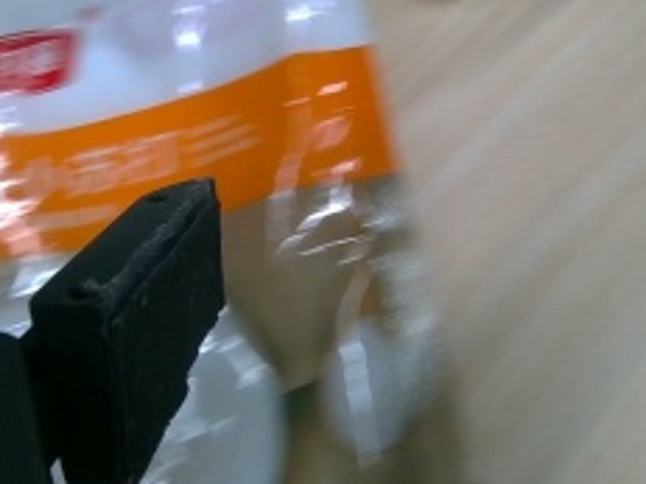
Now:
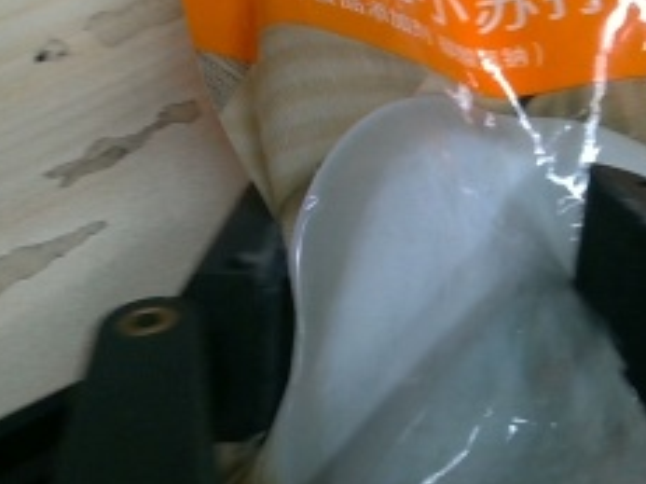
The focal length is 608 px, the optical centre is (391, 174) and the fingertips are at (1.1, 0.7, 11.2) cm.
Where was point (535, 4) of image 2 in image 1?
[116, 173]
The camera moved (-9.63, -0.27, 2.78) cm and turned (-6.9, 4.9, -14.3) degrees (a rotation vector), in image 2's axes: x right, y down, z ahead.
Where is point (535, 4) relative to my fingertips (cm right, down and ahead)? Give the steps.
In image 1: (116, 173)
Lens distortion: small
Without the rotation = (116, 173) rotated by (6.9, -4.9, 14.3) degrees = (65, 19)
Disparity in x = 65 - 535 = -470 px
Pixels from centre = 65 - 391 = -326 px
Depth = (focal length · move right - pixels from centre · move ahead) / disparity = (608 · (-9.63) - (-326) · 2.78) / (-470) = (-5855.04 - (-906.28)) / (-470) = -4948.76 / (-470) = 10.5 cm
Right of the camera = (x - centre x) · depth / focal length = (535 - 391) · 10.5 / 608 = 2.5 cm
Down from the camera = (y - centre y) · depth / focal length = (4 - 174) · 10.5 / 608 = -2.9 cm
Offset = (right, down, depth) - fingertips = (2.5, -2.9, 10.5) - (1.1, 0.7, 11.2) = (1.4, -3.6, -0.7) cm
Between the fingers? no
